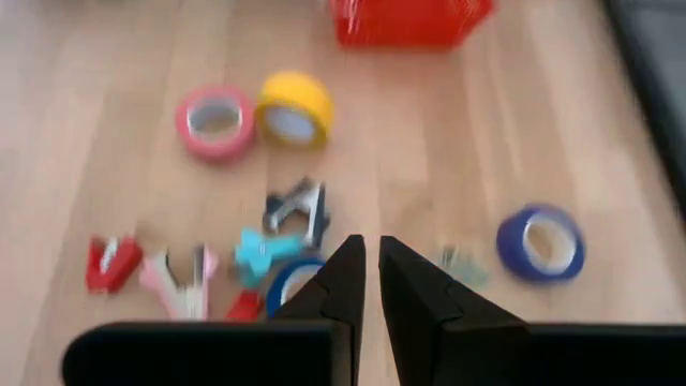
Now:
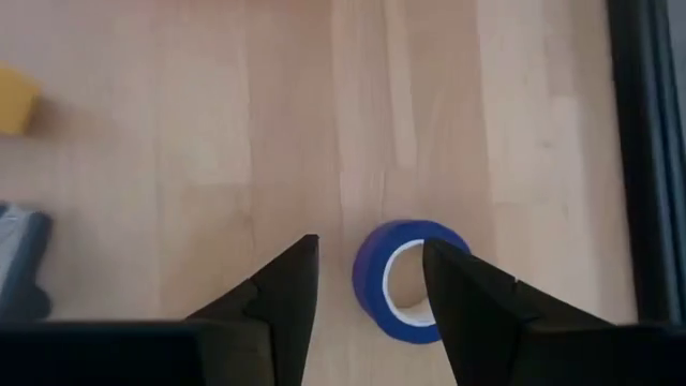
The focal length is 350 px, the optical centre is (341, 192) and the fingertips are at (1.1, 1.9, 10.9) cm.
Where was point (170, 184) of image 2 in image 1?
[385, 179]
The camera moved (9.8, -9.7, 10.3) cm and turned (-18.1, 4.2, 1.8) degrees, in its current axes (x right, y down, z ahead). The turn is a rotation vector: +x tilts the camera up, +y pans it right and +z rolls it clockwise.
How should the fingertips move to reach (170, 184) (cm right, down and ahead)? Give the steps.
In image 1: (385, 179)
Lens distortion: small
Without the rotation = (385, 179) rotated by (18.1, -4.2, -1.8) degrees = (359, 62)
Disparity in x = 359 - 170 = 189 px
Pixels from centre = 359 - 341 = 18 px
Depth = (focal length * move right - pixels from centre * move ahead) / disparity = (350 * 9.8 - 18 * 10.3) / 189 = (3430 - 185.4) / 189 = 3244.6 / 189 = 17.2 cm
Right of the camera = (x - centre x) * depth / focal length = (170 - 341) * 17.2 / 350 = -8.4 cm
Down from the camera = (y - centre y) * depth / focal length = (184 - 192) * 17.2 / 350 = -0.4 cm
From the fingertips = (right, down, depth) - fingertips = (-8.4, -0.4, 17.2) - (1.1, 1.9, 10.9) = (-9.5, -2.3, 6.3) cm
Would the fingertips close on that exact spot? no
